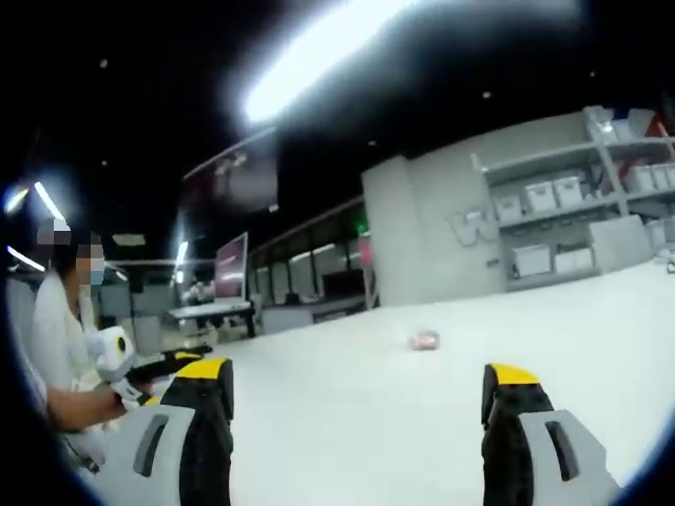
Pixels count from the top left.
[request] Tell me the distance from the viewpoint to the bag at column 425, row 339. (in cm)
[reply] ~44.2 cm.
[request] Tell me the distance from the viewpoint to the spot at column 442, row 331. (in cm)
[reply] ~53.4 cm.
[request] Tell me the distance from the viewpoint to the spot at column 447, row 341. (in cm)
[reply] ~44.5 cm.
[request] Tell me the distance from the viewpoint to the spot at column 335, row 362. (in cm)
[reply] ~43.6 cm.
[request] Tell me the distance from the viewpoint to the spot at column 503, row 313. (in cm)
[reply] ~53.7 cm.
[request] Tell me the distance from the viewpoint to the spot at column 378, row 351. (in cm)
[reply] ~47.1 cm.
